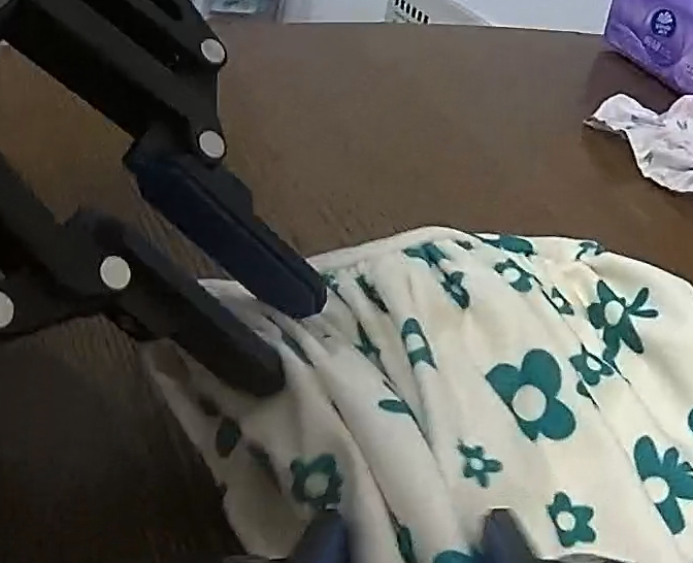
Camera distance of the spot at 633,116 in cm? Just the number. 43.2
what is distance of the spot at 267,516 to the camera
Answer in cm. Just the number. 17.1
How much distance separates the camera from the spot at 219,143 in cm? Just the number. 18.1
